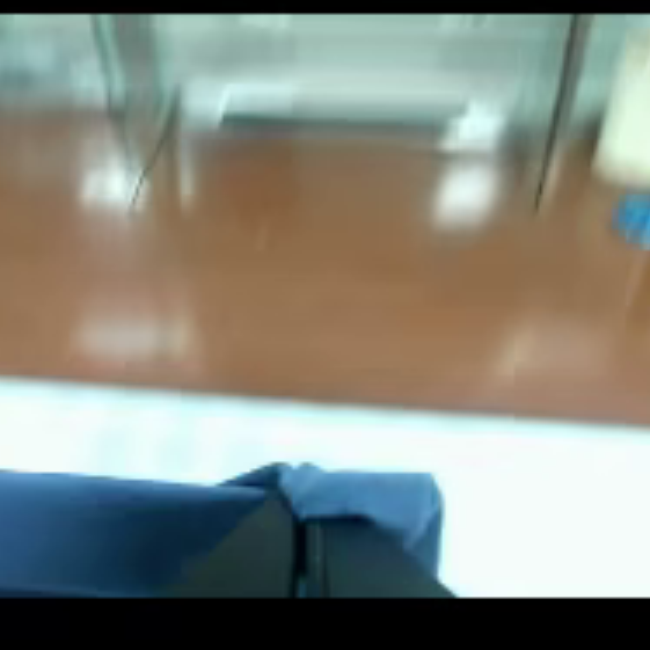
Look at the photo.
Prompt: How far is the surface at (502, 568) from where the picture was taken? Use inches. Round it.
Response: Roughly 31 inches from the viewpoint.

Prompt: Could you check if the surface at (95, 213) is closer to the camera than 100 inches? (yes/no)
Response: yes

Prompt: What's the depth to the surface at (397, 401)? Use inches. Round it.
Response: Around 37 inches.

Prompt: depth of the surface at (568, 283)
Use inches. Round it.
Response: Close to 42 inches.

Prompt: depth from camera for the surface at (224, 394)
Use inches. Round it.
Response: Maybe 37 inches.

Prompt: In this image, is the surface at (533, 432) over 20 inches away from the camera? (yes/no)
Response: yes

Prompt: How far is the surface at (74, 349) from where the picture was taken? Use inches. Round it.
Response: The depth is 39 inches.

